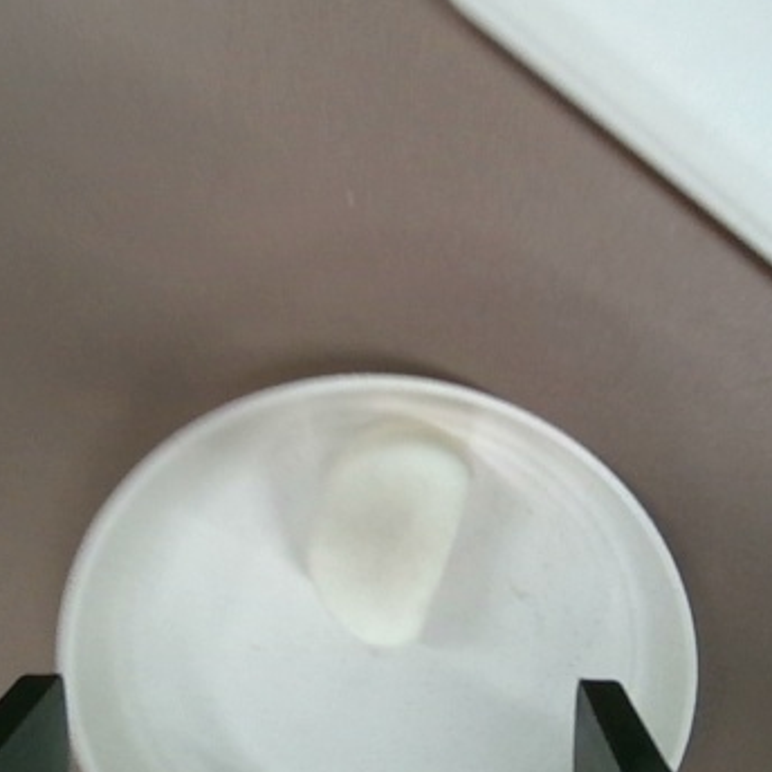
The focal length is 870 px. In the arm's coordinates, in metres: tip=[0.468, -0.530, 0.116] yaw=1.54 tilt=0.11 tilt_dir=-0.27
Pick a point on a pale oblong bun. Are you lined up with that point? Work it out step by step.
Pale oblong bun: pixel (389, 530)
Spot straight below the gripper: (344, 574)
Offset right in the image: about 0.013 m
Offset up in the image: about 0.013 m
Image right, in the arm's axes = (cos(yaw), sin(yaw)) = (cos(1.54), sin(1.54)) = (0.031, 1.000)
Image up, in the arm's axes = (-sin(yaw), cos(yaw)) = (-1.000, 0.031)
Move = offset right * image right + offset up * image up = 0.013 * (0.031, 1.000) + 0.013 * (-1.000, 0.031) = (-0.013, 0.013) m
New position = tip + move = (0.468, -0.530) + (-0.013, 0.013) = (0.455, -0.517) m
Distance to move = sqrt((-0.013)^2 + 0.013^2) = 0.018 m
Lined up (within 0.02 m)? 0.018 < 0.02, so yes
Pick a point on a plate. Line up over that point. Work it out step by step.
Plate: pixel (515, 766)
Spot straight below the gripper: (344, 574)
Offset right in the image: about 0.053 m
Offset up in the image: about -0.083 m
Image right, in the arm's axes = (cos(yaw), sin(yaw)) = (cos(1.54), sin(1.54)) = (0.031, 1.000)
Image up, in the arm's axes = (-sin(yaw), cos(yaw)) = (-1.000, 0.031)
Move = offset right * image right + offset up * image up = 0.053 * (0.031, 1.000) + (-0.083) * (-1.000, 0.031) = (0.085, 0.050) m
New position = tip + move = (0.468, -0.530) + (0.085, 0.050) = (0.553, -0.480) m
Distance to move = sqrt(0.085^2 + 0.050^2) = 0.099 m
Lined up already (within 0.02 m)? 0.099 >= 0.02, so no
